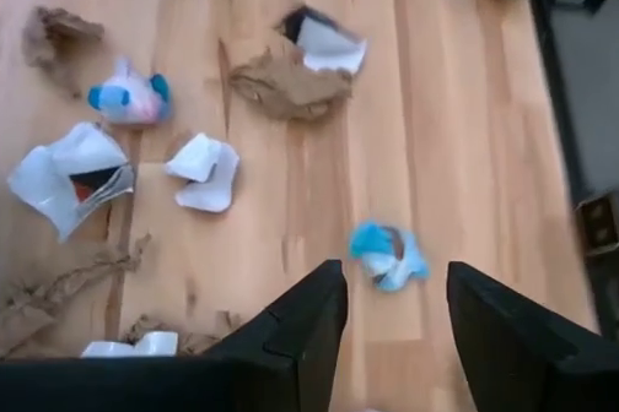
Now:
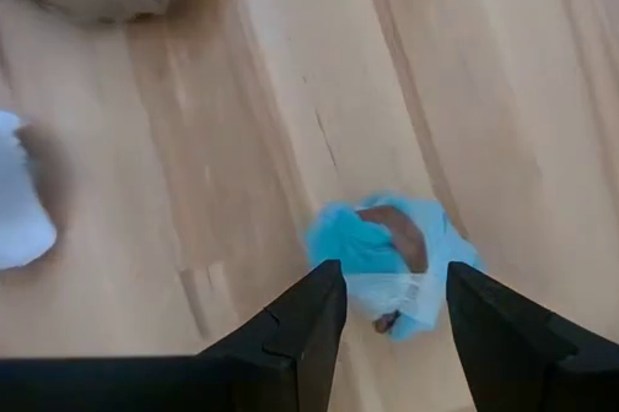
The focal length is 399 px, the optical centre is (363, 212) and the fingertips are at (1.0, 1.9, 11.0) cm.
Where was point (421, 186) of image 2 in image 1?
[407, 225]
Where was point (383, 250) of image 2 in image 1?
[386, 240]
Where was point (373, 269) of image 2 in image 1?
[380, 251]
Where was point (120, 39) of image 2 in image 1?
[284, 126]
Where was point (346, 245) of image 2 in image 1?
[372, 235]
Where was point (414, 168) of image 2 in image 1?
[405, 215]
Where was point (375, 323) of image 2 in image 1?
[373, 278]
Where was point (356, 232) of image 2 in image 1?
[377, 230]
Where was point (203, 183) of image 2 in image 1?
[305, 198]
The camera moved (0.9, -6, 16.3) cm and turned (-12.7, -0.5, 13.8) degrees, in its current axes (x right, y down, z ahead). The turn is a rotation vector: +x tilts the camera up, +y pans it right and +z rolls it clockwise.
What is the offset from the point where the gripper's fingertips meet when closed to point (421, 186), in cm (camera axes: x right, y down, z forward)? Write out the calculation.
Same point in image 1: (407, 225)
Lens distortion: small
With the camera's turn undone = (407, 225) rotated by (12.7, 0.5, -13.8) degrees = (403, 125)
Shift in y = 125 - 186 = -61 px
Pixels from centre = 125 - 212 = -87 px
Depth = (focal length * move down - pixels from centre * move ahead) / shift = (399 * (-6) - (-87) * 16.3) / (-61) = (-2394 - (-1418.1)) / (-61) = -975.9 / (-61) = 16.0 cm
Right of the camera = (x - centre x) * depth / focal length = (421 - 363) * 16.0 / 399 = 2.3 cm
Down from the camera = (y - centre y) * depth / focal length = (186 - 212) * 16.0 / 399 = -1.0 cm
From the fingertips = (right, down, depth) - fingertips = (2.3, -1.0, 16.0) - (1.0, 1.9, 11.0) = (1.3, -2.9, 5.0) cm
Would closing now pinch that exact spot? no
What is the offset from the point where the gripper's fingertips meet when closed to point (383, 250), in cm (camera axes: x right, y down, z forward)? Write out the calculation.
Same point in image 1: (386, 240)
Lens distortion: small
With the camera's turn undone = (386, 240) rotated by (12.7, 0.5, -13.8) degrees = (385, 145)
Shift in y = 145 - 250 = -105 px
Pixels from centre = 145 - 212 = -67 px
Depth = (focal length * move down - pixels from centre * move ahead) / shift = (399 * (-6) - (-67) * 16.3) / (-105) = (-2394 - (-1092.1)) / (-105) = -1301.9 / (-105) = 12.4 cm
Right of the camera = (x - centre x) * depth / focal length = (383 - 363) * 12.4 / 399 = 0.6 cm
Down from the camera = (y - centre y) * depth / focal length = (250 - 212) * 12.4 / 399 = 1.2 cm
From the fingertips = (right, down, depth) - fingertips = (0.6, 1.2, 12.4) - (1.0, 1.9, 11.0) = (-0.4, -0.7, 1.4) cm
Would closing now pinch that exact spot? no
